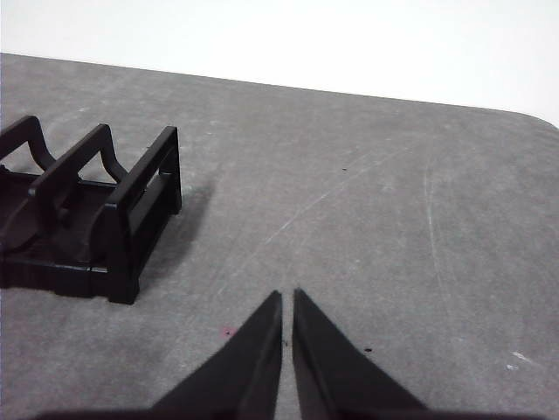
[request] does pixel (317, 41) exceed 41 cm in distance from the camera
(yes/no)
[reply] Yes
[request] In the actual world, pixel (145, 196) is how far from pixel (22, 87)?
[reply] 42.0 cm
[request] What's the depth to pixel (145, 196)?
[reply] 28.5 cm
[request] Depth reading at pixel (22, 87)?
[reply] 56.0 cm
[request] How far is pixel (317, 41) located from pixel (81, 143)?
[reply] 48.0 cm
